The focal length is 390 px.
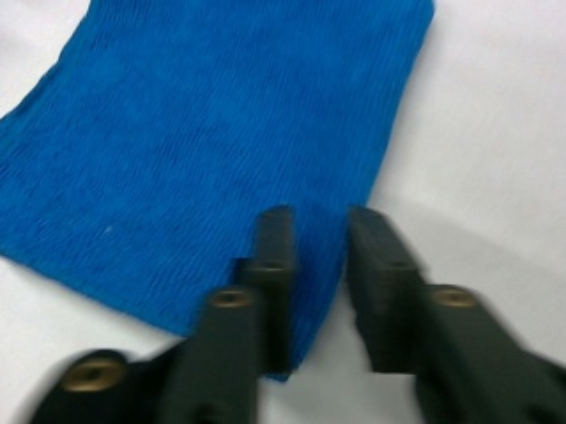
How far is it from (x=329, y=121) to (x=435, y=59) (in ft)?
0.18

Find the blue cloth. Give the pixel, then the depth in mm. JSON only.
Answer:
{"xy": [202, 151], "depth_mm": 152}

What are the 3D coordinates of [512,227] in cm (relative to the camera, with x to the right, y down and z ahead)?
(7.3, 0.5, 12.1)

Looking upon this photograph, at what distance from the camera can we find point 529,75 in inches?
5.58

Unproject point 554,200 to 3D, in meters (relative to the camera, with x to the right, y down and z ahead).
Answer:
(0.087, -0.004, 0.122)

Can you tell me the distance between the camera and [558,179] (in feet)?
0.41

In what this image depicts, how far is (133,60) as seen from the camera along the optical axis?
17.9 centimetres

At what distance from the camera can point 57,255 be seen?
141 millimetres

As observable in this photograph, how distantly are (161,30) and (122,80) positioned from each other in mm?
30

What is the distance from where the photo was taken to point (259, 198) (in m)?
0.13

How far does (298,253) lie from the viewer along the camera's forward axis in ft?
0.36

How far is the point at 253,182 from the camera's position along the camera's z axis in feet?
0.45

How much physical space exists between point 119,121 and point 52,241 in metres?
0.06

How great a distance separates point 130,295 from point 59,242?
0.147ft

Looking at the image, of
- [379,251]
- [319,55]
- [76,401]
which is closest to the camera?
[76,401]

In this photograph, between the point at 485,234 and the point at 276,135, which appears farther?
the point at 276,135

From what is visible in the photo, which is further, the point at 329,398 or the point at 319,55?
the point at 319,55

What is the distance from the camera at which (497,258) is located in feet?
0.39
